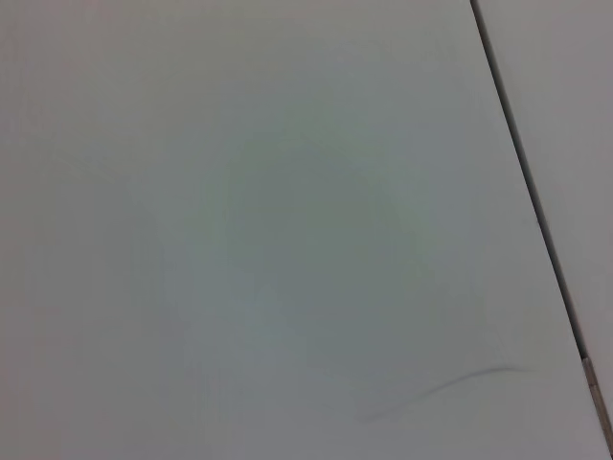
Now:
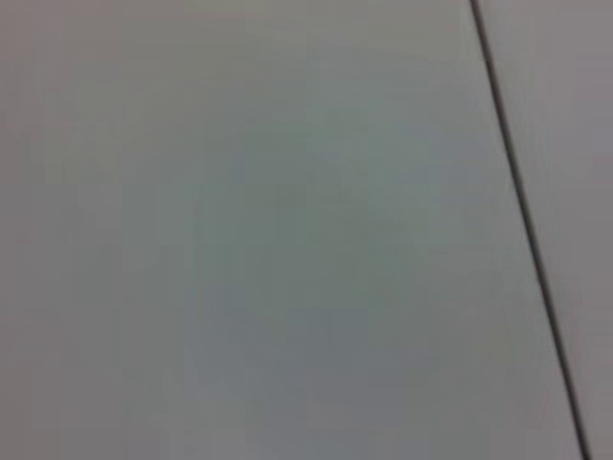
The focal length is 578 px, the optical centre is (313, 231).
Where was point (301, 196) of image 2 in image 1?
[311, 141]
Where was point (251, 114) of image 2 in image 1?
[261, 68]
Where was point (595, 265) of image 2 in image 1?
[581, 189]
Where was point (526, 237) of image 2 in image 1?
[517, 167]
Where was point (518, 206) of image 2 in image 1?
[509, 139]
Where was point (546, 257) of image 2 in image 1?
[536, 184]
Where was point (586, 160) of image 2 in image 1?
[569, 94]
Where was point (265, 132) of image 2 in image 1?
[275, 84]
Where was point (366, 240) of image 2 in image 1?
[372, 177]
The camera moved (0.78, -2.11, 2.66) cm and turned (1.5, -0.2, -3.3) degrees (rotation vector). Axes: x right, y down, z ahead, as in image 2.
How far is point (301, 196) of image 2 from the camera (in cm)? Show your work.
Same point in image 1: (311, 141)
Lens distortion: small
Without the rotation = (311, 141) rotated by (-1.5, 0.2, 3.3) degrees = (318, 157)
Shift in y = 157 − 196 = -39 px
Pixels from centre = 157 − 231 = -74 px
Depth = (focal length × move down − pixels from centre × move ahead) ÷ shift = (578 × (-2.11) − (-74) × 2.66) ÷ (-39) = (-1219.58 − (-196.84)) ÷ (-39) = -1022.74 ÷ (-39) = 26.2 cm
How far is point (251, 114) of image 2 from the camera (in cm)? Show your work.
Same point in image 1: (261, 68)
Lens distortion: small
Without the rotation = (261, 68) rotated by (-1.5, 0.2, 3.3) degrees = (272, 82)
Shift in y = 82 − 114 = -32 px
Pixels from centre = 82 − 231 = -149 px
Depth = (focal length × move down − pixels from centre × move ahead) ÷ shift = (578 × (-2.11) − (-149) × 2.66) ÷ (-32) = (-1219.58 − (-396.34)) ÷ (-32) = -823.24 ÷ (-32) = 25.7 cm
